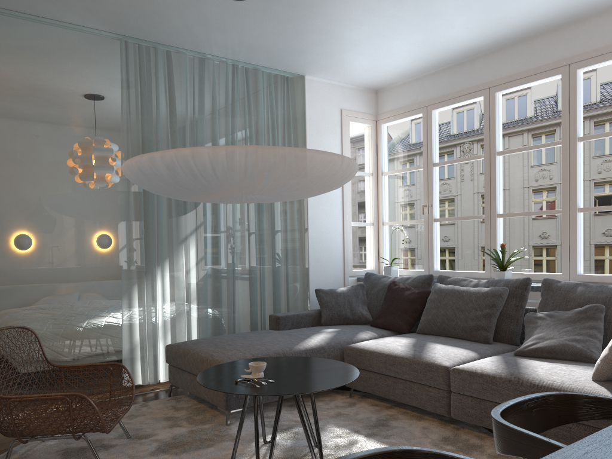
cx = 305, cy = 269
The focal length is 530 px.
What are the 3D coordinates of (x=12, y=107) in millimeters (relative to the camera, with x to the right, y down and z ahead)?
(-2006, -1108, 3616)

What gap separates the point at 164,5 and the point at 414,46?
2.04 m

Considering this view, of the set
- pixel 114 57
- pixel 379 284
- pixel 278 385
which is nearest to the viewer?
pixel 278 385

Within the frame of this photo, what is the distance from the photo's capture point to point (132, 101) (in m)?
4.10

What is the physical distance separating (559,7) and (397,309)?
2496 millimetres

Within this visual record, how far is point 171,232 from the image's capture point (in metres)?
4.31

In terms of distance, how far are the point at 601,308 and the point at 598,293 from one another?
0.54 feet

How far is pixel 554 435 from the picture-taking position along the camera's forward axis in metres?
2.62

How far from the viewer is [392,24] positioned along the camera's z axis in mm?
3961

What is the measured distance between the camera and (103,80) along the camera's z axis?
397 centimetres

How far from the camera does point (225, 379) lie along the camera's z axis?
265 centimetres

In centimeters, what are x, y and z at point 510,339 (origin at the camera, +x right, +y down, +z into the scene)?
(142, 49, 367)

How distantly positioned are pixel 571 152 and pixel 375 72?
196 cm

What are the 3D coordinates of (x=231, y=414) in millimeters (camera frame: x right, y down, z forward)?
(-504, 984, 3581)

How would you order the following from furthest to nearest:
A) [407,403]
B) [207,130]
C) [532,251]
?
[532,251], [207,130], [407,403]

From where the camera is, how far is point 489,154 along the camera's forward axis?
180 inches

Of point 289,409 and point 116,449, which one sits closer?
point 116,449

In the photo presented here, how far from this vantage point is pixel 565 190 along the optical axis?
13.3 feet

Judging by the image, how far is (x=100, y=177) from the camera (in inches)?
156

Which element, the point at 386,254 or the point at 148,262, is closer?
the point at 148,262

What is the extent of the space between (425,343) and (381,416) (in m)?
0.61

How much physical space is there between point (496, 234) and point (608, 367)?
2.12 m

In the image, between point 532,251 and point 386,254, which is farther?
point 532,251
